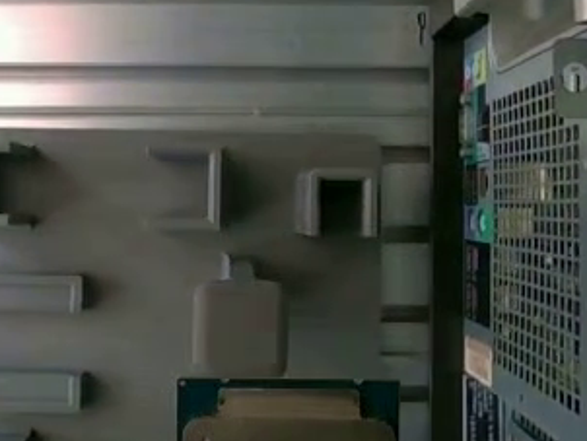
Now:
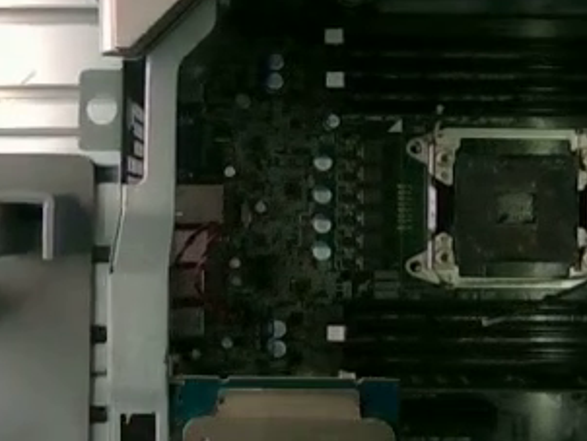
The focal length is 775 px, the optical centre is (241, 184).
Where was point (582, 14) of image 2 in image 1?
out of view
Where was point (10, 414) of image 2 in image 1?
hidden
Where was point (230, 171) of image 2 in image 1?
hidden
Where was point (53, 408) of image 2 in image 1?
hidden
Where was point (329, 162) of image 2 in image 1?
out of view
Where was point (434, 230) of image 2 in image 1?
out of view
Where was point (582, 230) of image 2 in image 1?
out of view
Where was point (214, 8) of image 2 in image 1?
out of view
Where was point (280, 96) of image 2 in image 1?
hidden
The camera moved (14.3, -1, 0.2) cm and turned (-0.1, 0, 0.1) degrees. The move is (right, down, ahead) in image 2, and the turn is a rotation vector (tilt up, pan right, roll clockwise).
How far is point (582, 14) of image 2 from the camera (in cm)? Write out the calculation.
In image 1: out of view, so can't triangulate
Depth by eye ≈ 36.2 cm
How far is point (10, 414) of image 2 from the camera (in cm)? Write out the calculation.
In image 1: hidden, so can't triangulate
Depth by eye ≈ 37.6 cm
